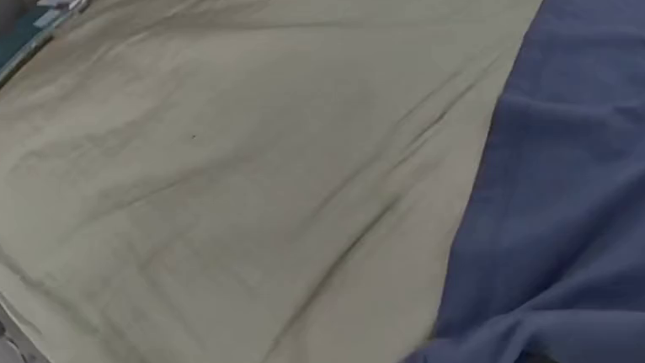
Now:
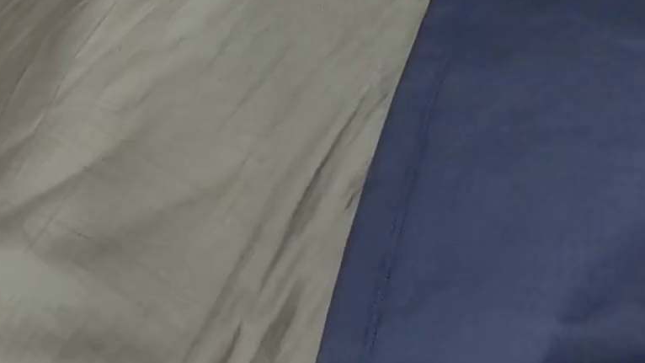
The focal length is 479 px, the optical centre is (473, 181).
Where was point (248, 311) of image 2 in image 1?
[450, 107]
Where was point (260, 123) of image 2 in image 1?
[461, 27]
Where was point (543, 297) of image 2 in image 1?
[633, 133]
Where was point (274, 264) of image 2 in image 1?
[469, 89]
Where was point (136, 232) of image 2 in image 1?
[368, 58]
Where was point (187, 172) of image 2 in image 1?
[409, 38]
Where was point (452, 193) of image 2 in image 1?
[582, 80]
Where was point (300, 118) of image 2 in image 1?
[487, 31]
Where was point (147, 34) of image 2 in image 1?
out of view
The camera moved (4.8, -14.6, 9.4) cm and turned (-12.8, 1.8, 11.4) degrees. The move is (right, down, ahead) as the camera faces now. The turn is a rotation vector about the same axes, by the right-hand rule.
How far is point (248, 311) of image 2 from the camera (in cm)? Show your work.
Match in image 1: (450, 107)
Lens distortion: too large to triangulate
Estimated depth ≈ 16.2 cm
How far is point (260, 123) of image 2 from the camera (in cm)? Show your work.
Match in image 1: (461, 27)
Lens distortion: too large to triangulate
Estimated depth ≈ 19.7 cm
